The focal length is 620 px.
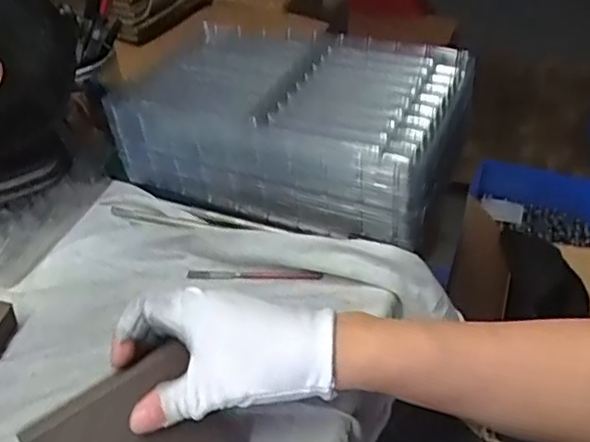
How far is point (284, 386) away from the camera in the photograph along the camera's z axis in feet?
1.091

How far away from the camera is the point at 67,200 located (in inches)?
22.05

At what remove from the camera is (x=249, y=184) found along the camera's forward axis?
513 millimetres

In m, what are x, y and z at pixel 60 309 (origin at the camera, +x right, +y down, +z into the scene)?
(-0.183, 0.069, 0.483)

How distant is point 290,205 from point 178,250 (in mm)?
99

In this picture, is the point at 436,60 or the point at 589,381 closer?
the point at 589,381

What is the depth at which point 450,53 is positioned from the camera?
21.70 inches

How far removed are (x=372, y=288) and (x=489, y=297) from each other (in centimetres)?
72.7

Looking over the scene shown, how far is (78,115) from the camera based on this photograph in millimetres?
625

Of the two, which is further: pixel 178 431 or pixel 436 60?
pixel 436 60

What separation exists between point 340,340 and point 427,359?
50 millimetres

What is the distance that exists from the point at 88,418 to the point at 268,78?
33.8 cm

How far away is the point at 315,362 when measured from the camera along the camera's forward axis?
33.5 cm

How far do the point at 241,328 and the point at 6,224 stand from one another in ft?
0.905

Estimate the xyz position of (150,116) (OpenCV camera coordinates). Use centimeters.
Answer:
(-12.4, -8.9, 52.8)

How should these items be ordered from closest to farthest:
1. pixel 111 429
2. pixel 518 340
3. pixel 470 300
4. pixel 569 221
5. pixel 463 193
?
1. pixel 111 429
2. pixel 518 340
3. pixel 470 300
4. pixel 569 221
5. pixel 463 193

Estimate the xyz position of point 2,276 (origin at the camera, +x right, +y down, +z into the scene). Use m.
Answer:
(-0.240, 0.046, 0.506)

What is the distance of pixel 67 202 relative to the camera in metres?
0.561

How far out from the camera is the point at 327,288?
46.8cm

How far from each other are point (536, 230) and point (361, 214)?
1.158m

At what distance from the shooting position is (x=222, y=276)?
502 millimetres

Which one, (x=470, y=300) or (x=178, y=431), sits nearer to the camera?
(x=178, y=431)

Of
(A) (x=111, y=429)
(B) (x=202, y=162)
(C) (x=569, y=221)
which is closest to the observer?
(A) (x=111, y=429)
